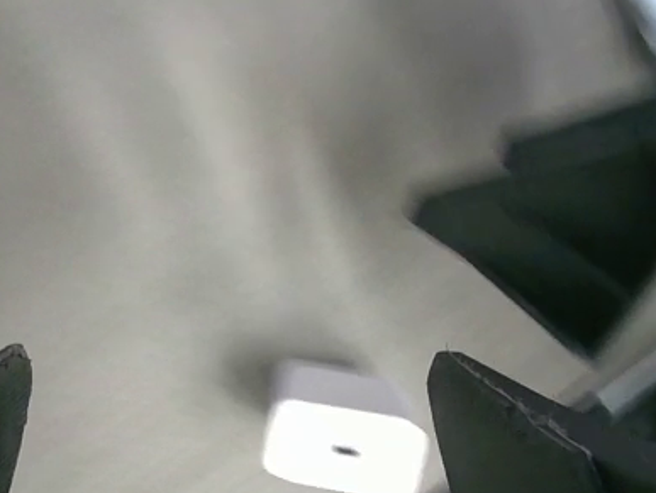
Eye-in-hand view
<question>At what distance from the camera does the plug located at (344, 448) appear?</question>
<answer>That's 25.3 cm.</answer>
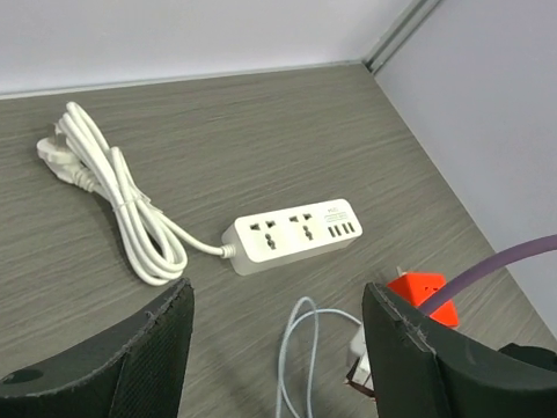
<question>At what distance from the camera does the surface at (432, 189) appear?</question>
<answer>That's 68.7 cm.</answer>
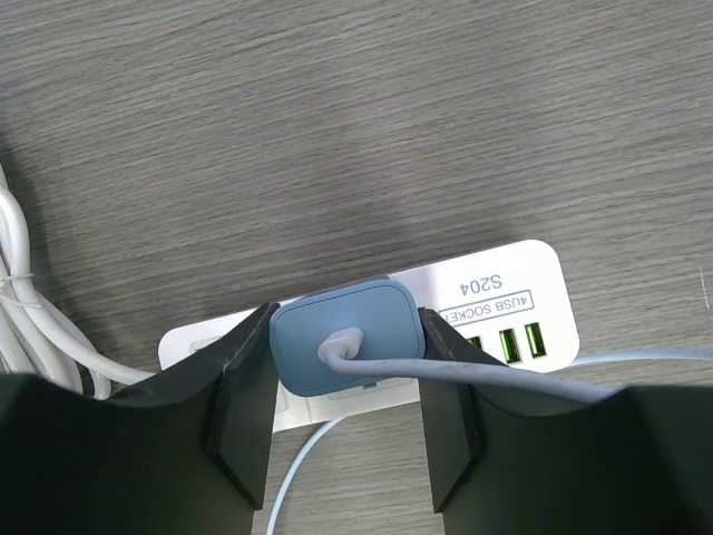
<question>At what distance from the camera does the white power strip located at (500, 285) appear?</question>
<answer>That's 15.9 cm.</answer>
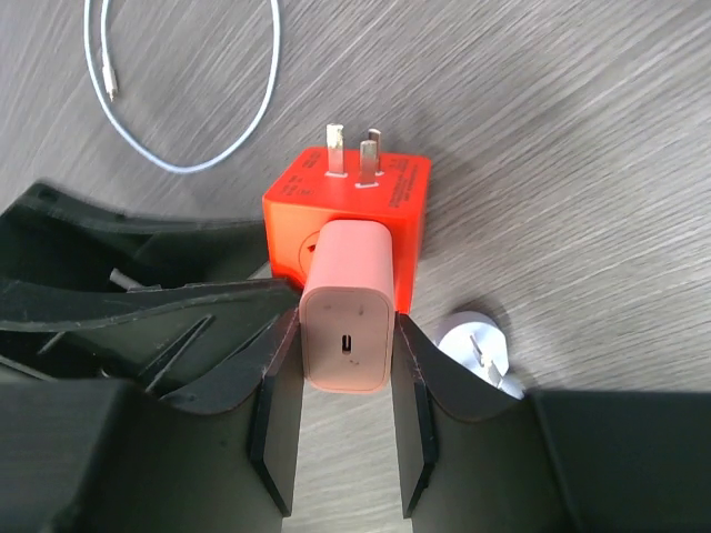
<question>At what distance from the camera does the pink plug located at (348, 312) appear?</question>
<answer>That's 12.7 cm.</answer>
